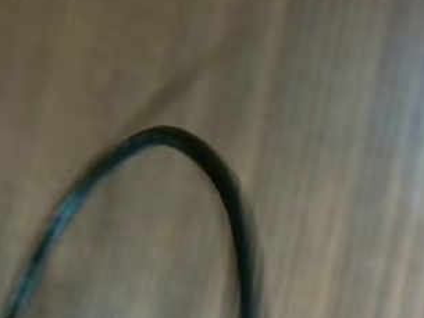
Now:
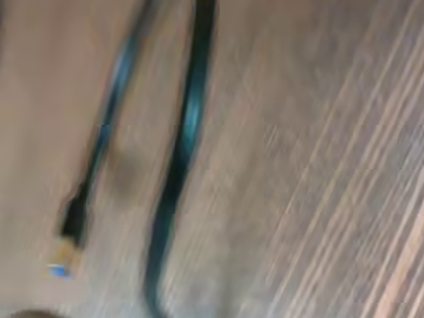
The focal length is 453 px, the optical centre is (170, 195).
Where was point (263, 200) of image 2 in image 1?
[75, 242]
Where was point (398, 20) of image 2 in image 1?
[179, 43]
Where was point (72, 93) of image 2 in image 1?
out of view
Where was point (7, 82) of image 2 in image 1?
out of view
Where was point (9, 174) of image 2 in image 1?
out of view
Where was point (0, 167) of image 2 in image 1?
out of view
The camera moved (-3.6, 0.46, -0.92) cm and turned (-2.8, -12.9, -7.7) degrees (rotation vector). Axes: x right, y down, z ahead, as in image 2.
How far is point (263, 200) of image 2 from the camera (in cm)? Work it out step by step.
Same point in image 1: (75, 242)
Lens distortion: small
Without the rotation = (75, 242) rotated by (2.8, 12.9, 7.7) degrees = (174, 213)
Shift in x = 174 - 263 = -89 px
Pixels from centre = 174 - 170 = 4 px
Depth = (focal length · move right - pixels from centre · move ahead) / shift = (453 · (-3.6) - 4 · (-0.92)) / (-89) = (-1630.8 - (-3.68)) / (-89) = -1627.12 / (-89) = 18.3 cm
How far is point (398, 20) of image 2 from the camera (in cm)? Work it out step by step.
Same point in image 1: (179, 43)
Lens distortion: small
Without the rotation = (179, 43) rotated by (2.8, 12.9, 7.7) degrees = (307, 22)
Shift in x = 307 - 398 = -91 px
Pixels from centre = 307 - 170 = 137 px
Depth = (focal length · move right - pixels from centre · move ahead) / shift = (453 · (-3.6) - 137 · (-0.92)) / (-91) = (-1630.8 - (-126.04)) / (-91) = -1504.76 / (-91) = 16.5 cm
